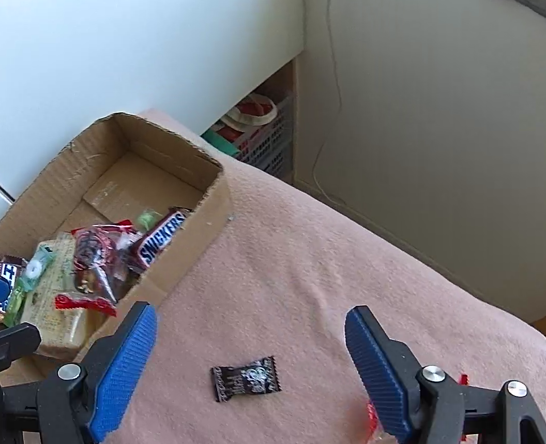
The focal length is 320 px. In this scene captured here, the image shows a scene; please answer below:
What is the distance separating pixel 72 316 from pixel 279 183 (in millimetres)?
219

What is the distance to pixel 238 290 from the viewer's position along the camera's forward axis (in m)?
0.25

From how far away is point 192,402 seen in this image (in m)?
0.21

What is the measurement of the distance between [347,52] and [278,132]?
1.020ft

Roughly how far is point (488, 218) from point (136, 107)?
72.4 cm

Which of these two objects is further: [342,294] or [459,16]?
[459,16]

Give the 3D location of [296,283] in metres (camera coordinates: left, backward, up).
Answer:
(-0.019, -0.253, -0.049)

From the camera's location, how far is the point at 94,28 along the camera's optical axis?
0.839 feet

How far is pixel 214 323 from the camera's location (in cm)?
24.0

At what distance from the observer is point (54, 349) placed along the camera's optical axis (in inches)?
7.48

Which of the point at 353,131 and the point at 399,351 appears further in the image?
the point at 353,131

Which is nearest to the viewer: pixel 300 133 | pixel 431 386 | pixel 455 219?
pixel 431 386

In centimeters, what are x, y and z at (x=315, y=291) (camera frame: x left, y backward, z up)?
(-3.4, -24.9, -5.5)

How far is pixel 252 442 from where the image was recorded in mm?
194

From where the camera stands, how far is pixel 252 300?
24.8 centimetres

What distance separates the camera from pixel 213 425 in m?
0.20

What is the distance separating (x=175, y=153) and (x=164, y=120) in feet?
0.41

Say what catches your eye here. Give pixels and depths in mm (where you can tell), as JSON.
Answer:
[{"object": "red nut packet", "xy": [372, 419]}, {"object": "open cardboard box", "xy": [197, 238], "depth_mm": 244}, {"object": "pink cloth", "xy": [298, 262], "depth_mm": 262}, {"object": "black candy", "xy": [246, 378], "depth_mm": 211}, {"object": "basket", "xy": [262, 132], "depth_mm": 743}]
